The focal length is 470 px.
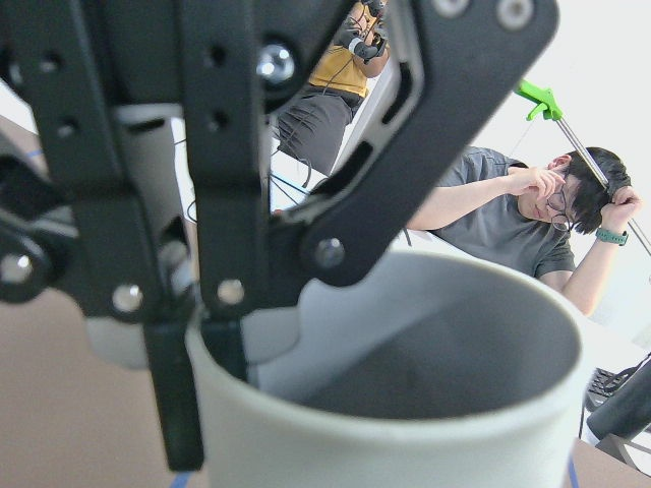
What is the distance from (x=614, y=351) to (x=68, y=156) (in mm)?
1393

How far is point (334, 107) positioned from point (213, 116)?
5.045 ft

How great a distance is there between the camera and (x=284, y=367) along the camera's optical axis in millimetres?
141

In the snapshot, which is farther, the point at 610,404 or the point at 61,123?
the point at 610,404

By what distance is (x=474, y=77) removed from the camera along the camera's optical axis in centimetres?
7.4

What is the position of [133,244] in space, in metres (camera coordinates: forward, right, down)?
(0.089, -0.037, 0.000)

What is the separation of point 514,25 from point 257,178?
0.157 feet

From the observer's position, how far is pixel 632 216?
1.14 meters

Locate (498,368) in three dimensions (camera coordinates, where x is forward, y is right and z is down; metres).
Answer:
(0.129, 0.047, 0.035)

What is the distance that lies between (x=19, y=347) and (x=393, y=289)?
38.8cm

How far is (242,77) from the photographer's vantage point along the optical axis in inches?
3.02

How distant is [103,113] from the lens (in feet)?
0.26

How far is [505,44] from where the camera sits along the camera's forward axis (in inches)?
2.83

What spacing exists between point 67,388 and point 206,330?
1.196 ft

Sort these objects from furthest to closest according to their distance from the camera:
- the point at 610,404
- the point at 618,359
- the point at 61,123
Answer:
the point at 618,359 → the point at 610,404 → the point at 61,123

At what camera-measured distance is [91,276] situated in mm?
91

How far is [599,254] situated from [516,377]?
1.24 m

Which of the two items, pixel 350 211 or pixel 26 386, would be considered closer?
pixel 350 211

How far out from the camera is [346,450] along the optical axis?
7.3 centimetres

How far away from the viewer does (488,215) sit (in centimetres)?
128.2

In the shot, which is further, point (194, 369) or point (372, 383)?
point (372, 383)

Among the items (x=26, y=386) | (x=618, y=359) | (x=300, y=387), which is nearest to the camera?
(x=300, y=387)

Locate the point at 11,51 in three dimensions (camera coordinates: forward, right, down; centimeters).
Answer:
(7.6, -5.1, -3.1)
